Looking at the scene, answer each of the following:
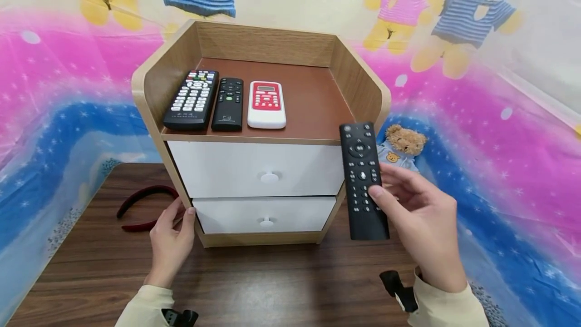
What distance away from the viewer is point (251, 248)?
1.925 ft

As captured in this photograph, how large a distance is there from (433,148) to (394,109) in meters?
0.19

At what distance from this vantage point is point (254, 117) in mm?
319

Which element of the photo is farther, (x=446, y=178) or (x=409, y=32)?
(x=446, y=178)

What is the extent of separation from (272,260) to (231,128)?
16.59 inches

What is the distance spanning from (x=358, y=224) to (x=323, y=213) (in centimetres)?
23.4

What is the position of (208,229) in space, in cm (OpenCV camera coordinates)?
(-18.8, 15.8, 49.7)

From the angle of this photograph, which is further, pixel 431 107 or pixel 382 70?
pixel 431 107

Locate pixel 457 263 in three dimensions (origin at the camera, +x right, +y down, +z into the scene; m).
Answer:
(0.169, 0.113, 0.236)

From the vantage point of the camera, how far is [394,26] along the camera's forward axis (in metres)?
0.57

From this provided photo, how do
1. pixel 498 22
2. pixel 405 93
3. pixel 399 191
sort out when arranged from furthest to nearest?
pixel 405 93 → pixel 498 22 → pixel 399 191

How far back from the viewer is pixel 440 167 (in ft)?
2.28

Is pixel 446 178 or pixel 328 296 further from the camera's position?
pixel 446 178

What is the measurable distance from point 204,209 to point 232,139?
210 millimetres

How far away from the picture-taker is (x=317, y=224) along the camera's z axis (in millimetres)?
528

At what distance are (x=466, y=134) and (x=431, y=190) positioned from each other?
1.591 feet

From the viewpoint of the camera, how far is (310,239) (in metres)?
0.59

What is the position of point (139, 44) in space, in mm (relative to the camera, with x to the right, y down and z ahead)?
(-354, -306, 518)

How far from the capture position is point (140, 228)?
573 mm

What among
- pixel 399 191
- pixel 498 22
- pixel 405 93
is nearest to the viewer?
pixel 399 191

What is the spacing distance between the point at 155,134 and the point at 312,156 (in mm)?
217

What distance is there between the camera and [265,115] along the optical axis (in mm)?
325

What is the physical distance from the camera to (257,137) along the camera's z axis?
0.31m
